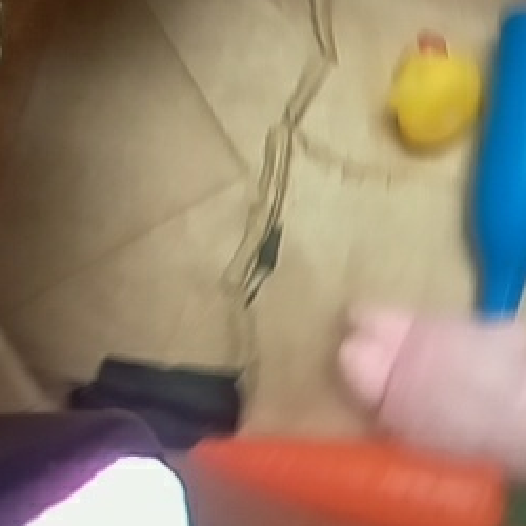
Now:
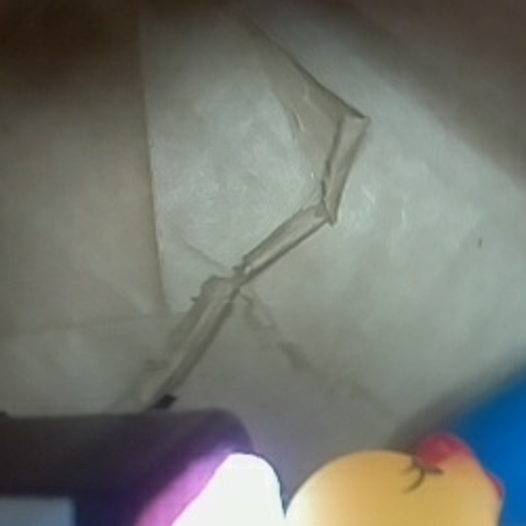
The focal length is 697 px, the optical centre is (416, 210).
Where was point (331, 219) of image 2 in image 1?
[333, 58]
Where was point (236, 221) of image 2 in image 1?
[268, 87]
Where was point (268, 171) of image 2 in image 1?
[273, 43]
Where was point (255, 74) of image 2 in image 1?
out of view
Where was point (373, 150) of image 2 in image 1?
out of view
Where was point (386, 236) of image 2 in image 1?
[376, 52]
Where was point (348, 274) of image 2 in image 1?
[362, 90]
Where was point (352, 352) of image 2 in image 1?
[390, 142]
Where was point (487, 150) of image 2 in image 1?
out of view
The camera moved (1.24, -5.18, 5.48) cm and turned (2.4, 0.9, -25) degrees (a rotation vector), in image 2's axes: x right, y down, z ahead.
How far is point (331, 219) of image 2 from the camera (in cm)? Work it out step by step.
Match in image 1: (333, 58)
Lens distortion: small
With the camera's turn undone = (333, 58) rotated by (-2.4, -0.9, 25) degrees = (388, 64)
Disparity in y = 64 − 219 = -155 px
Pixels from centre = 64 − 210 = -146 px
Depth = (focal length × move down − pixels from centre × move ahead) / disparity = (697 × (-5.18) − (-146) × 5.48) / (-155) = (-3610.46 − (-800.08)) / (-155) = -2810.38 / (-155) = 18.1 cm
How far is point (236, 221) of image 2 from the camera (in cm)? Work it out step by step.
Match in image 1: (268, 87)
Lens distortion: small
With the camera's turn undone = (268, 87) rotated by (-2.4, -0.9, 25) degrees = (317, 63)
Disparity in y = 63 − 221 = -158 px
Pixels from centre = 63 − 210 = -147 px
Depth = (focal length × move down − pixels from centre × move ahead) / disparity = (697 × (-5.18) − (-147) × 5.48) / (-158) = (-3610.46 − (-805.56)) / (-158) = -2804.9 / (-158) = 17.8 cm
